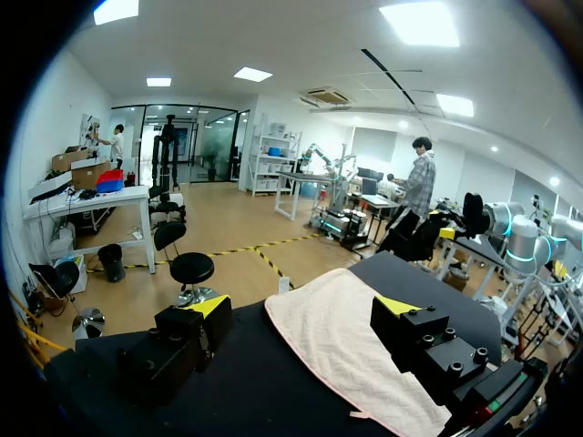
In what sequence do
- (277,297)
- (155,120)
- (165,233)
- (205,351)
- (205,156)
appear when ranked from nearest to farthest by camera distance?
1. (205,351)
2. (277,297)
3. (165,233)
4. (155,120)
5. (205,156)

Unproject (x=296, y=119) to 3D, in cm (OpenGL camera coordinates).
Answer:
(-7.2, 238.2, -386.0)

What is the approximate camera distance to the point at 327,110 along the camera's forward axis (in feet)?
11.848

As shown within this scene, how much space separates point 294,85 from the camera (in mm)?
2731

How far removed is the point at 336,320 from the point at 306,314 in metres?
0.074

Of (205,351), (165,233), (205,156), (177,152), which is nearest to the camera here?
(205,351)

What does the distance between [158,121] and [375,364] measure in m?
5.007

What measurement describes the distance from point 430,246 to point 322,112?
11.432ft

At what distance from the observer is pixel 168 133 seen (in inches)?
70.97

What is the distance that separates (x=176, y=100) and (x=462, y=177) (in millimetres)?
6820

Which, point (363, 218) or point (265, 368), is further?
point (363, 218)

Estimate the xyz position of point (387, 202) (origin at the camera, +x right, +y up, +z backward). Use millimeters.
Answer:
(1143, 305, -2321)

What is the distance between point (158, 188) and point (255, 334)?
2328mm

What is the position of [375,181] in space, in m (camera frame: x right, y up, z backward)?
(1.012, 0.592, -2.388)

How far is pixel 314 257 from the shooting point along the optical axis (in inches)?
85.28

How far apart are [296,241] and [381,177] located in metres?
3.358

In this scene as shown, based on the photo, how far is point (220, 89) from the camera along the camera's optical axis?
2.949 meters

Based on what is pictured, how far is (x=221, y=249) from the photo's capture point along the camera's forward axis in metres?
1.909

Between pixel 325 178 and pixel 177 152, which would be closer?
pixel 177 152

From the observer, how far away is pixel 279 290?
5.059 feet

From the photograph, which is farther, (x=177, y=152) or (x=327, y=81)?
(x=327, y=81)

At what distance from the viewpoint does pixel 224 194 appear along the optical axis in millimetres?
3723

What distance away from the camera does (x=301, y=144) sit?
4187 mm
